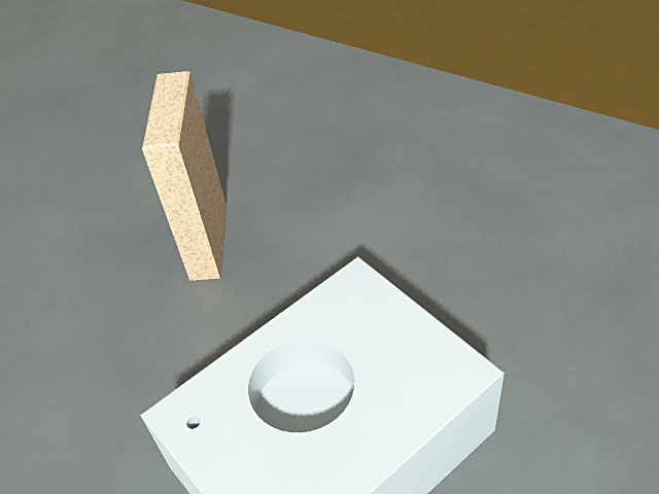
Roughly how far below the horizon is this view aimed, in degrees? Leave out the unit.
48
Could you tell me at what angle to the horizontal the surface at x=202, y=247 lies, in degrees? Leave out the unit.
90
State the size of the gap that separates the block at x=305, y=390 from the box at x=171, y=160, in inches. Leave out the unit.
2
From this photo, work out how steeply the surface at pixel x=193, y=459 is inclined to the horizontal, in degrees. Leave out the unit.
0
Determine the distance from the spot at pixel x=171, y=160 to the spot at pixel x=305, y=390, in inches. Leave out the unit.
4
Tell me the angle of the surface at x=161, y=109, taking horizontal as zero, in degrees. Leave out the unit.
0
